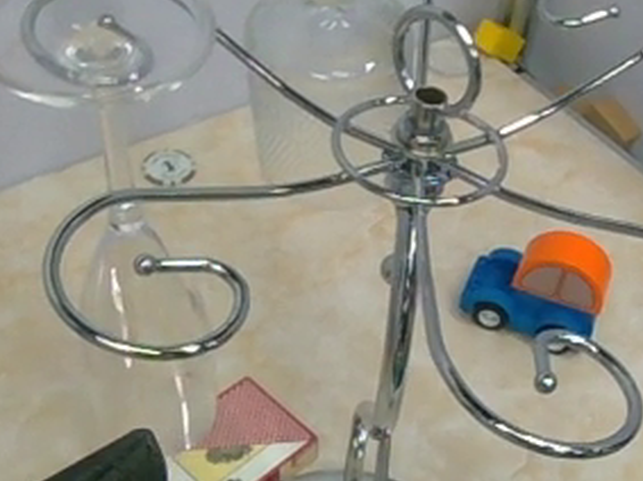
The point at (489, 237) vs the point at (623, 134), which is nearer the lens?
The point at (489, 237).

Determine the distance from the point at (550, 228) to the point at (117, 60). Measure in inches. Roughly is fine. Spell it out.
Twenty-one inches.

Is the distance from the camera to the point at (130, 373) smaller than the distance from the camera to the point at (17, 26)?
Nope.

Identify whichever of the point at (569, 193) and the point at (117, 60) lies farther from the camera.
The point at (569, 193).

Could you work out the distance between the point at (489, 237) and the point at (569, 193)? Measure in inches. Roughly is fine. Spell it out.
Four inches.

